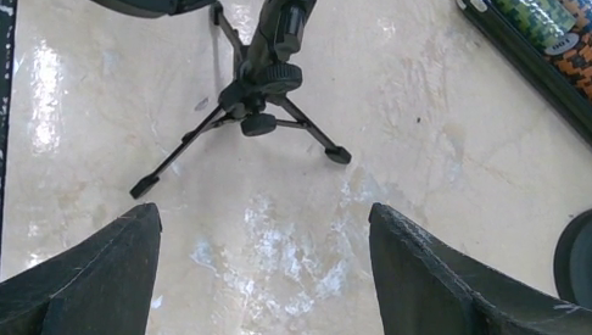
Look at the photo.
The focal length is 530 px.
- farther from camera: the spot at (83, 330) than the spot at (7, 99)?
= Nope.
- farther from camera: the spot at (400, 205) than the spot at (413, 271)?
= Yep.
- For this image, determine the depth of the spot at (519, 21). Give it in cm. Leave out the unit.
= 43.8
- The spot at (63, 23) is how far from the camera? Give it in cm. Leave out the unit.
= 39.2
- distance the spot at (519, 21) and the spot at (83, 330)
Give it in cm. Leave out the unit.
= 43.7
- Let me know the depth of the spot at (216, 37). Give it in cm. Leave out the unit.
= 41.6
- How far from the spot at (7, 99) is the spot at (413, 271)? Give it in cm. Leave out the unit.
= 36.0
